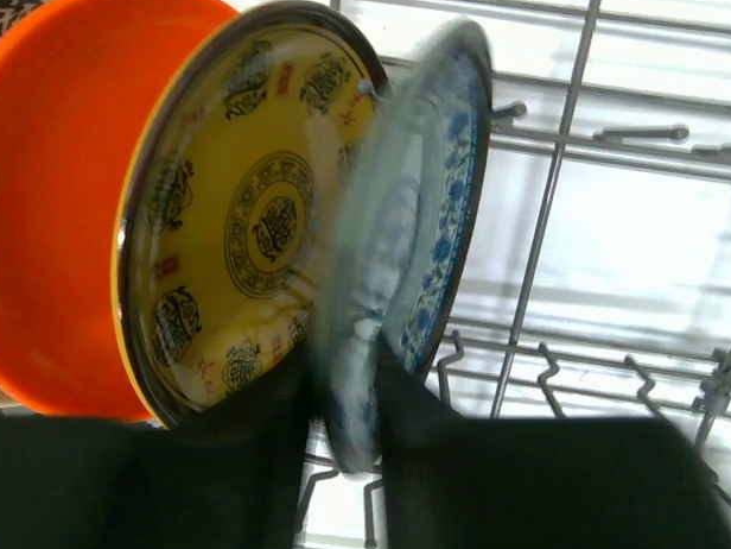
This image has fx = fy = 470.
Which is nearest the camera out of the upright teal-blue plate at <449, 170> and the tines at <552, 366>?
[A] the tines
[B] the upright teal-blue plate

[B] the upright teal-blue plate

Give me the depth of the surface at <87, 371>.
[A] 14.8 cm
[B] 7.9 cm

[A] 14.8 cm

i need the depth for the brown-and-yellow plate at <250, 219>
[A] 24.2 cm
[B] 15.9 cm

[B] 15.9 cm

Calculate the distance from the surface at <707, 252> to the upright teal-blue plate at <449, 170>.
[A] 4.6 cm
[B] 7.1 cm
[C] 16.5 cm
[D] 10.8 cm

[C] 16.5 cm

